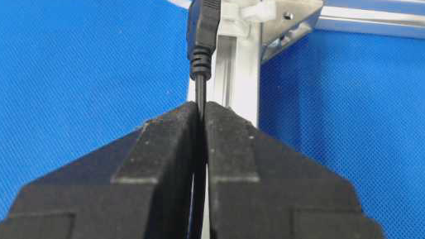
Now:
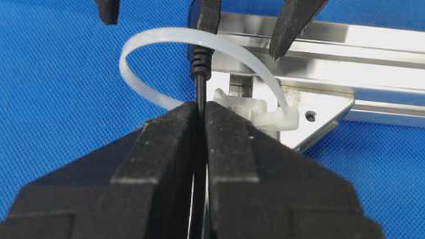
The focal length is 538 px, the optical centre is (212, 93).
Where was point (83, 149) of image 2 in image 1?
[101, 50]
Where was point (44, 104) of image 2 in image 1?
[68, 16]
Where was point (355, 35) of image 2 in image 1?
out of view
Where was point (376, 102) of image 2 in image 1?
[343, 10]
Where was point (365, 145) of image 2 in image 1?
[335, 49]
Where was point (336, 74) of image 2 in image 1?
out of view
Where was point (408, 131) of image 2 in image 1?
[372, 38]
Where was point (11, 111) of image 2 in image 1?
[42, 21]
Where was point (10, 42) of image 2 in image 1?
out of view
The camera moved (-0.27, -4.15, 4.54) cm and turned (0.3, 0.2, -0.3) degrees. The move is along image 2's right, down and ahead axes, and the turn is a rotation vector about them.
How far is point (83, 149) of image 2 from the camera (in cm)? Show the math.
In image 1: (101, 50)
Lens distortion: small
Without the rotation = (101, 50) rotated by (-0.3, -0.2, 0.3) degrees = (99, 52)
Shift in y = 52 - 149 = -97 px
Pixels from centre = 52 - 93 = -41 px
Depth = (focal length * move down - pixels from centre * move ahead) / shift = (538 * (-4.15) - (-41) * 4.54) / (-97) = (-2232.7 - (-186.14)) / (-97) = -2046.56 / (-97) = 21.1 cm
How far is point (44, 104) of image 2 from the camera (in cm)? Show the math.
In image 1: (68, 16)
Lens distortion: small
Without the rotation = (68, 16) rotated by (-0.3, -0.2, 0.3) degrees = (66, 18)
Shift in y = 18 - 104 = -86 px
Pixels from centre = 18 - 93 = -75 px
Depth = (focal length * move down - pixels from centre * move ahead) / shift = (538 * (-4.15) - (-75) * 4.54) / (-86) = (-2232.7 - (-340.5)) / (-86) = -1892.2 / (-86) = 22.0 cm
